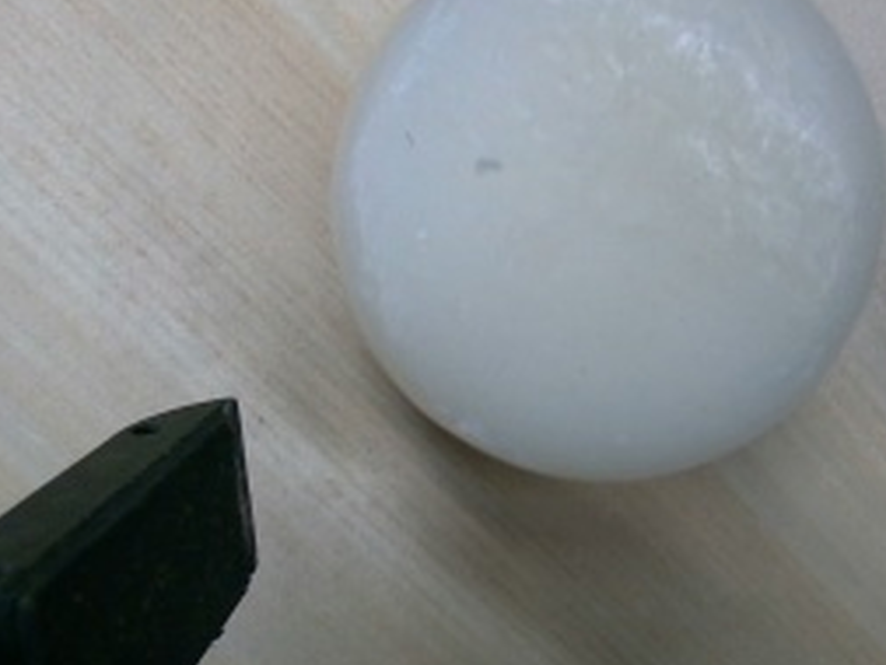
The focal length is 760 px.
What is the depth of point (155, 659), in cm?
7.0
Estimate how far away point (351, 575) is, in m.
0.127
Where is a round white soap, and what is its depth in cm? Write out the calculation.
Position in the image: (607, 201)
Endpoints: (337, 218), (880, 218)
Size in the image = 880 - 337 = 543 px
Real size ~ 6.3 cm
Distance = focal length * real size / size in the image = 760 * 6.3 / 543 = 8.8 cm
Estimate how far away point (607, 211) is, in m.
0.083
